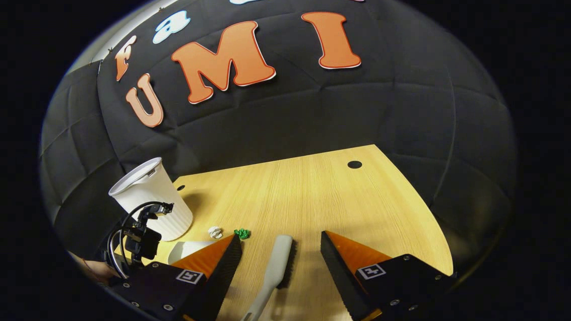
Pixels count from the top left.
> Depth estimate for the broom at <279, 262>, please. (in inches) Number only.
9.5
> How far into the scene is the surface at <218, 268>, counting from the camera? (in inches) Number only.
3.2
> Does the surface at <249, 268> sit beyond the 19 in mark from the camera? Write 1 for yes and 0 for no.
0
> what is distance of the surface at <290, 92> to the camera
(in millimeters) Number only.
493
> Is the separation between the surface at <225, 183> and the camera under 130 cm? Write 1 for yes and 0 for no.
1
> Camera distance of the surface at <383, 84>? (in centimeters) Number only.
44.2
